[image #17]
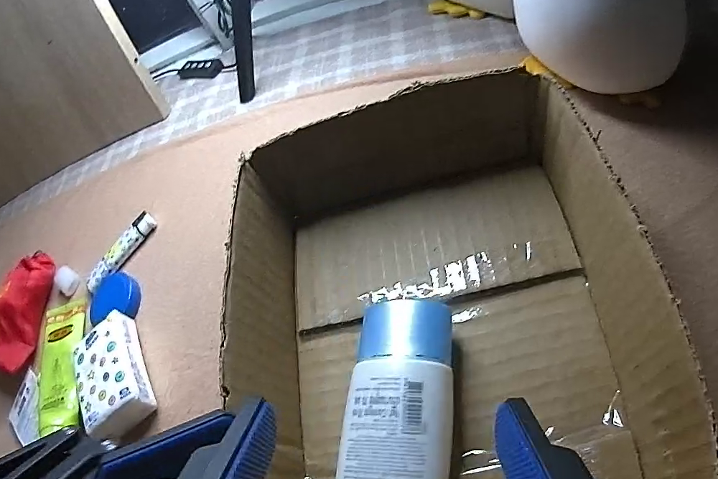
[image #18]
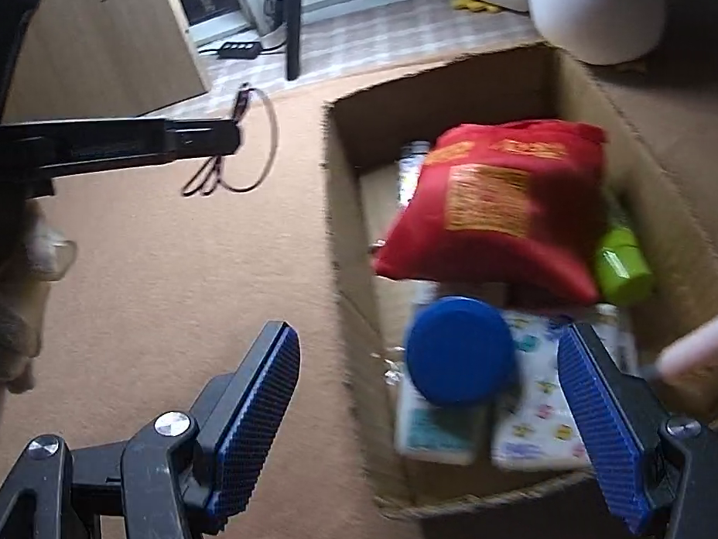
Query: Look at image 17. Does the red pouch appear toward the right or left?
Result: left
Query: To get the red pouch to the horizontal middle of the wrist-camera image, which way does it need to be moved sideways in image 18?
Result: left
